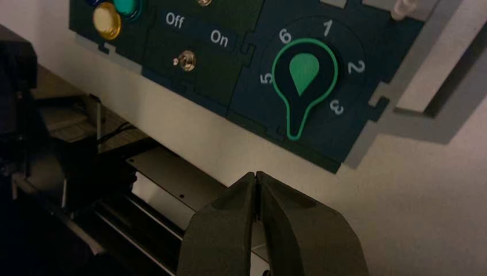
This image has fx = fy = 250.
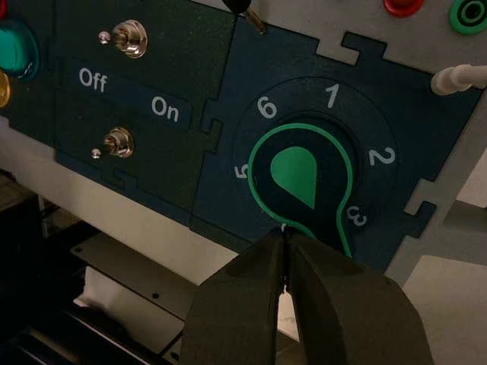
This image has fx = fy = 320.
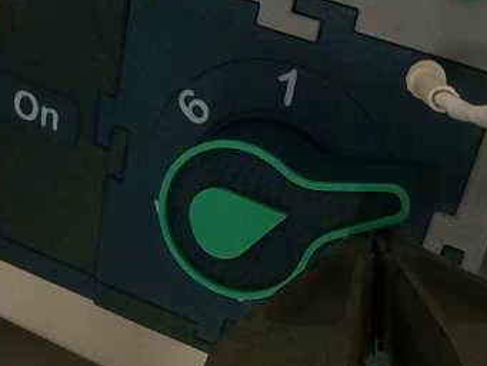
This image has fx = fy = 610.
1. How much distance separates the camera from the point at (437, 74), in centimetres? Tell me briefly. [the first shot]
Its depth is about 21.2 cm.
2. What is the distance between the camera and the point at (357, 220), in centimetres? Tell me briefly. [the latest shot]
Around 14.4 cm.
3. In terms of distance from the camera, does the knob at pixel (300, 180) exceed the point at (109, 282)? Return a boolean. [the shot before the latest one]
False
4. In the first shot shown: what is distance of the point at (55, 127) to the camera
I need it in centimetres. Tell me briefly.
Approximately 159.4 cm.
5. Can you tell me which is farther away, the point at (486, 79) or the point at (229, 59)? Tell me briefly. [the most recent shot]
The point at (229, 59) is further away.
